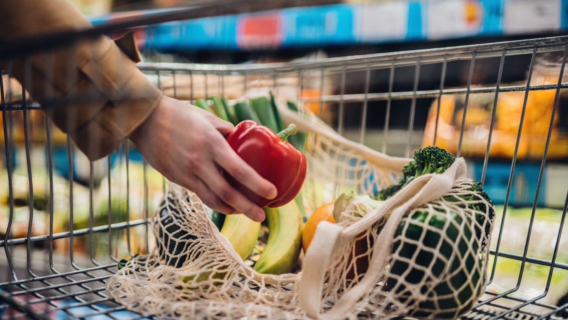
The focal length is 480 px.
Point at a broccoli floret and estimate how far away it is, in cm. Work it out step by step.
Pixel: (420, 168)
Edges: (375, 197), (447, 151)
Apparent size = sqrt((447 - 375)**2 + (197 - 151)**2) = 85 px
True size ~ 8.5 cm
Distance = focal length * true size / apparent size = 480 * 8.5 / 85 = 48.0 cm
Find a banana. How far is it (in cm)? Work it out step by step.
Pixel: (238, 241)
Edges: (194, 288), (251, 220)
Apparent size = sqrt((251 - 194)**2 + (288 - 220)**2) = 89 px
True size ~ 9.8 cm
Distance = focal length * true size / apparent size = 480 * 9.8 / 89 = 52.9 cm
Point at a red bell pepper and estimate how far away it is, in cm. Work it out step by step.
Pixel: (269, 161)
Edges: (243, 121), (293, 198)
Apparent size = sqrt((293 - 243)**2 + (198 - 121)**2) = 92 px
True size ~ 8.9 cm
Distance = focal length * true size / apparent size = 480 * 8.9 / 92 = 46.4 cm
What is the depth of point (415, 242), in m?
0.384
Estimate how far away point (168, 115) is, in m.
0.405
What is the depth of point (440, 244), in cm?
38.3
